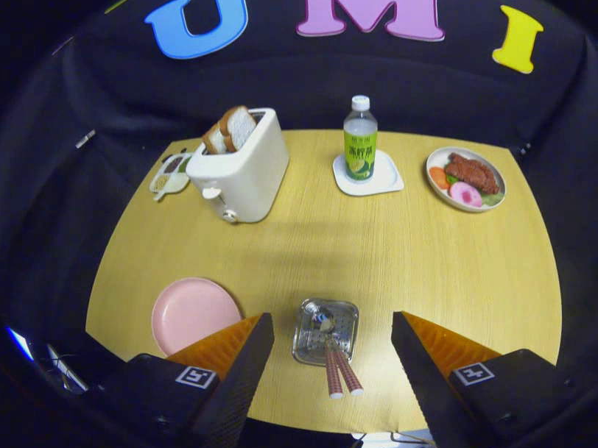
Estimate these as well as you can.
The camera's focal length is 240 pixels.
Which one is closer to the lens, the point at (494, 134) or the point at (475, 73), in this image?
That's the point at (475, 73).
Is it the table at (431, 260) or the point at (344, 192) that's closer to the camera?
The table at (431, 260) is in front.
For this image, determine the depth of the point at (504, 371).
I'd say 4.5 centimetres.
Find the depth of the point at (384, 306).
Around 33.8 centimetres.
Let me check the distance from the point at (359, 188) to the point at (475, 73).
I get 49.8 centimetres.
